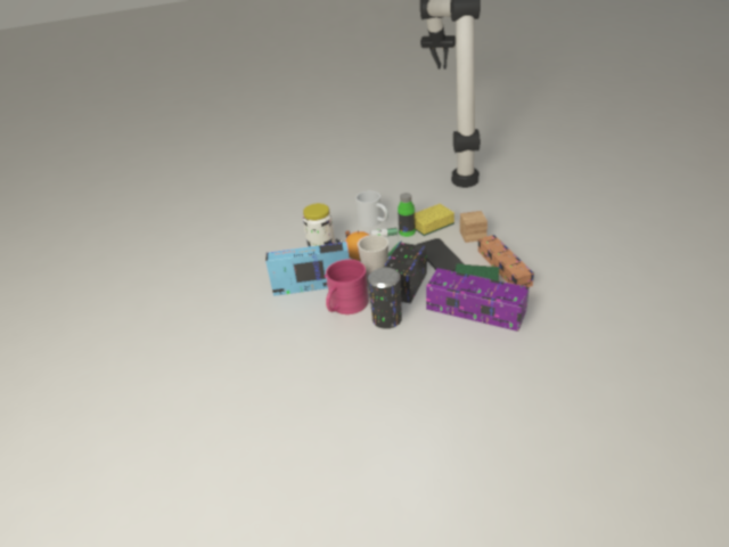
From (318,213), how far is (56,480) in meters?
0.77

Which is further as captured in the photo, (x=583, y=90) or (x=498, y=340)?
(x=583, y=90)

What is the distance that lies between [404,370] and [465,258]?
408 mm

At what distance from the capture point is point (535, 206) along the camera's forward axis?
1.55m

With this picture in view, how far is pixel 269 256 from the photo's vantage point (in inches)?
49.82

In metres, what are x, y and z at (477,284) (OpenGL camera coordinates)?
(0.242, -0.023, -1.181)

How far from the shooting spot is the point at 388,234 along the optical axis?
1.47 m

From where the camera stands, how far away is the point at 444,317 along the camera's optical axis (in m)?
1.20

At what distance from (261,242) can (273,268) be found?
0.882 feet

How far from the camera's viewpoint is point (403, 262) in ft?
4.08

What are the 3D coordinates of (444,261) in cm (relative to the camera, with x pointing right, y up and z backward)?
(19.7, 2.9, -135.8)

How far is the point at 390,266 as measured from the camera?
1.24 metres

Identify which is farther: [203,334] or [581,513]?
[203,334]

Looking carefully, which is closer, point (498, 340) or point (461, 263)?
point (498, 340)

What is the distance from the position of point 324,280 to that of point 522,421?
1.824 ft

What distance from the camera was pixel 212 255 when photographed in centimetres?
147.9

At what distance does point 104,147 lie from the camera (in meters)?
2.18
